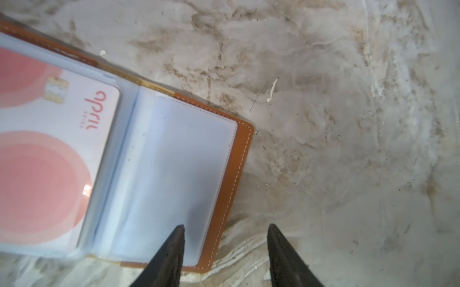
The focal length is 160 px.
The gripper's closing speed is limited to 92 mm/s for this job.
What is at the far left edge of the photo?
It is a white, flat item with pink round shapes and some lettering on it.
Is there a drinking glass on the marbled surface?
No, there is no drinking glass in view.
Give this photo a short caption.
Brown-edged case on a marbled surface
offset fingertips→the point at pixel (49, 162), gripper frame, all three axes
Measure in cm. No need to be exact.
left by 9 cm, up by 4 cm, forward by 1 cm
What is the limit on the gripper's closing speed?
The gripper's closing speed is limited to 92 mm/s.
